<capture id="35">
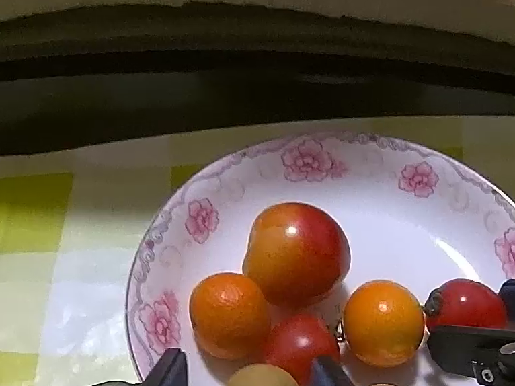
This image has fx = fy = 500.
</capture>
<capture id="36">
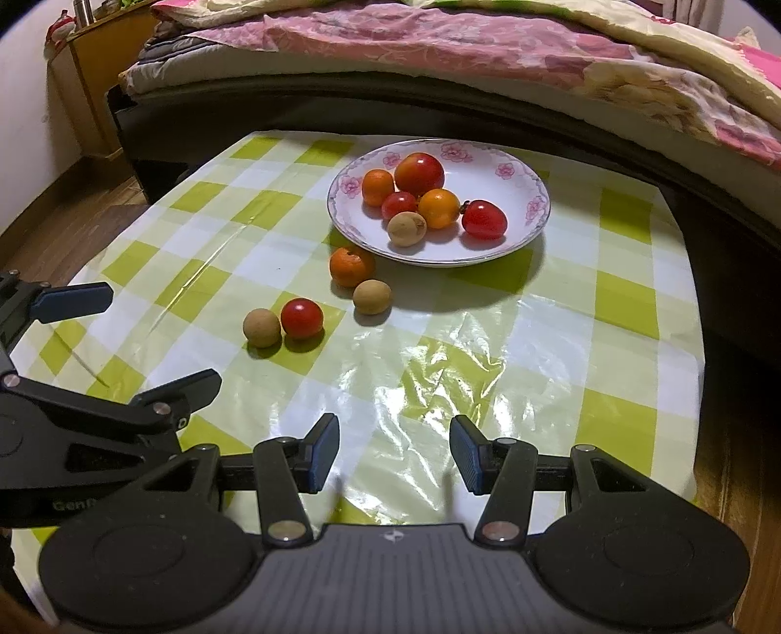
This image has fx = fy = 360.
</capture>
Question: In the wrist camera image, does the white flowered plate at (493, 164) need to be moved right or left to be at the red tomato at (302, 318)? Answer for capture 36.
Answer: left

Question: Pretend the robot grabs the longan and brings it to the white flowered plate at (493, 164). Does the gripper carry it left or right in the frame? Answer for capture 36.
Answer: right

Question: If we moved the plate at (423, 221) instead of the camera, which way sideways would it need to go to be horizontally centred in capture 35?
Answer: left

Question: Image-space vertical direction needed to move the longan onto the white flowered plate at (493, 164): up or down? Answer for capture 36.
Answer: up

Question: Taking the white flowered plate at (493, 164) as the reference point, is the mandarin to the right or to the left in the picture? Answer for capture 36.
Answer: left

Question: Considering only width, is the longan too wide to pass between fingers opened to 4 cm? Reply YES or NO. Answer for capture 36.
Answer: NO

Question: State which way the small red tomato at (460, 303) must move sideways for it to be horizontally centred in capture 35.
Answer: left

